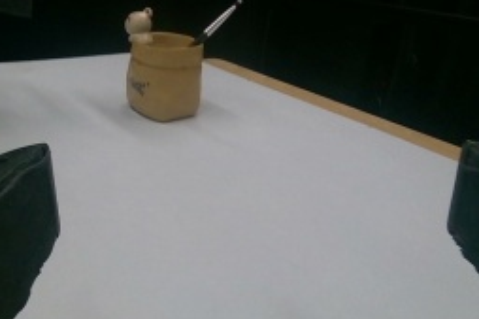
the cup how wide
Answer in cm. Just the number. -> 7.6
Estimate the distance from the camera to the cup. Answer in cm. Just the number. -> 39.9
